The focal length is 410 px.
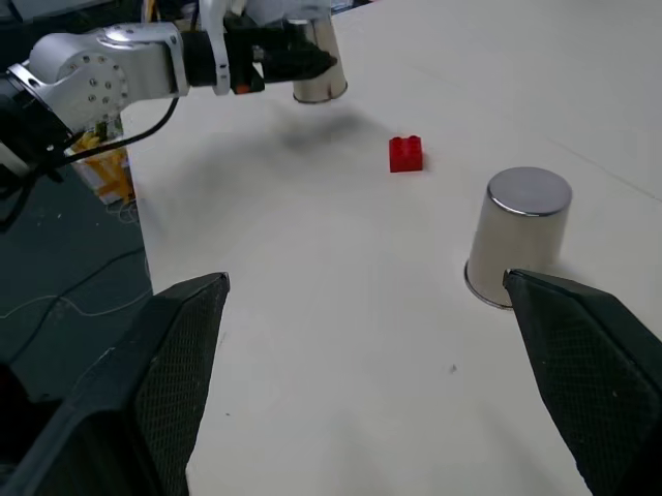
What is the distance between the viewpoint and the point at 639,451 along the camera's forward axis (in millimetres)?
60

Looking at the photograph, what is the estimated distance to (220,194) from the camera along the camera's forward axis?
1.302 feet

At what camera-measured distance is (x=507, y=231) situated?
0.236 meters

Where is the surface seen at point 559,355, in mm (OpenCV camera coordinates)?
(46, 21, 80)

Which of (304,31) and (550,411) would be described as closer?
(550,411)

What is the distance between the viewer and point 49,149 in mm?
323

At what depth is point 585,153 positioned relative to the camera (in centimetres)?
36.8

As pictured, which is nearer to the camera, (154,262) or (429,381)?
(429,381)

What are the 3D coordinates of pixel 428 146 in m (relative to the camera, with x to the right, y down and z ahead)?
(0.103, -0.102, 0.408)

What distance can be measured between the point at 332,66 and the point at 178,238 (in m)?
0.254

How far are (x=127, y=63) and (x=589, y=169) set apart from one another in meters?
0.404

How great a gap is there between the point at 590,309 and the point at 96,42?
1.269 feet

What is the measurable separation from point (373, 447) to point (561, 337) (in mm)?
167

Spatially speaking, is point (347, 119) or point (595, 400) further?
point (347, 119)

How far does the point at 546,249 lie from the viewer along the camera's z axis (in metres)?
0.240

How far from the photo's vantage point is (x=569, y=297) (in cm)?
7.7

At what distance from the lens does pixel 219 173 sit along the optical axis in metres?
0.422

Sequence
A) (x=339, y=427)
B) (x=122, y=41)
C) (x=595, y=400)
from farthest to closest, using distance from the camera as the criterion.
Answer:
(x=122, y=41)
(x=339, y=427)
(x=595, y=400)

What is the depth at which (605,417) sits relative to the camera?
6.6 centimetres

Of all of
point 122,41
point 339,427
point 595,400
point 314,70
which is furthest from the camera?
point 314,70

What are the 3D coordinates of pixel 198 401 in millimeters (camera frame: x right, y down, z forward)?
(-25, 30, 79)

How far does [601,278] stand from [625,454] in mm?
257

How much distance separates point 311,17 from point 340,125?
112mm
